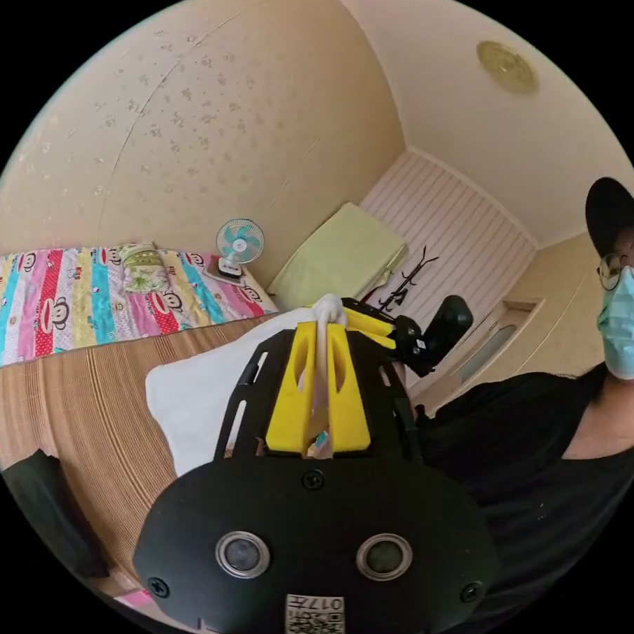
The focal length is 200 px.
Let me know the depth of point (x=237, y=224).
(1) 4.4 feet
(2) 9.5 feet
1
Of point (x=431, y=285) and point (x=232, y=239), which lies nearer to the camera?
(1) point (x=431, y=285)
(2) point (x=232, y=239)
2
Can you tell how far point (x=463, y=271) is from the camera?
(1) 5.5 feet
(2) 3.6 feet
1
